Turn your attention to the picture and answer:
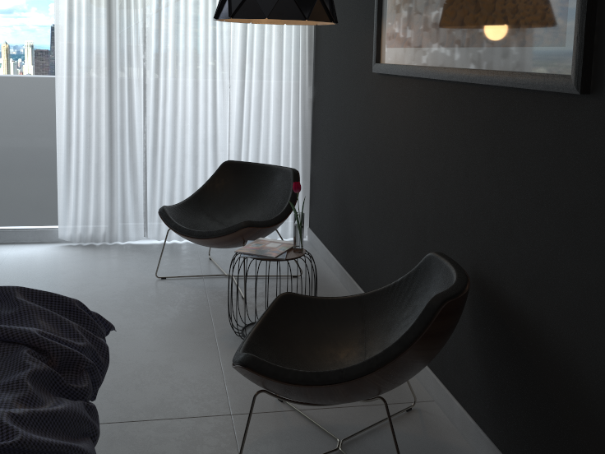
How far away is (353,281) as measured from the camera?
4345 mm

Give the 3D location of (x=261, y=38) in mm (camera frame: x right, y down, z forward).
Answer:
(-296, -1368, 5173)

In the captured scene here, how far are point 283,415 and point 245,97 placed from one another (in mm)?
2935

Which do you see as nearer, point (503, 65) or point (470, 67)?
point (503, 65)

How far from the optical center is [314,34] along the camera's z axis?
530 cm

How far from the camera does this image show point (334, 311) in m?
2.96

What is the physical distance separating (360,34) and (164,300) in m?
1.89

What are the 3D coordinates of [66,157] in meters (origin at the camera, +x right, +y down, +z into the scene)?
(-1.67, -0.49, 5.12)

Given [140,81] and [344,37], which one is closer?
[344,37]

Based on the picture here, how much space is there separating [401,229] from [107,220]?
8.66 ft

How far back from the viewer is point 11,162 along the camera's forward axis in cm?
521

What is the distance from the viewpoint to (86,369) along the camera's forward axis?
2.17 m

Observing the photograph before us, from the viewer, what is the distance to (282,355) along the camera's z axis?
2.76m

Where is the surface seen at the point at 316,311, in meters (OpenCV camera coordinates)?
(0.05, 0.34, 2.96)

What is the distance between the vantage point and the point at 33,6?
498 cm

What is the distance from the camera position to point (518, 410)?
2.42 m

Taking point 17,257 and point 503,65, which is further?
point 17,257

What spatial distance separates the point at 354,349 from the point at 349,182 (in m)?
1.76

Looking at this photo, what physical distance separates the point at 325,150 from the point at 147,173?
134 cm

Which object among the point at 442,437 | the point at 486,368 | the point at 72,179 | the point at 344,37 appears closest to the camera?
the point at 486,368

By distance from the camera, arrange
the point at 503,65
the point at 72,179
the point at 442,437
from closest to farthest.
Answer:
the point at 503,65 → the point at 442,437 → the point at 72,179

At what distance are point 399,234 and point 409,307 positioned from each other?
0.77 meters

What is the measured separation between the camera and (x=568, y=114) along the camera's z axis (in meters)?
2.05
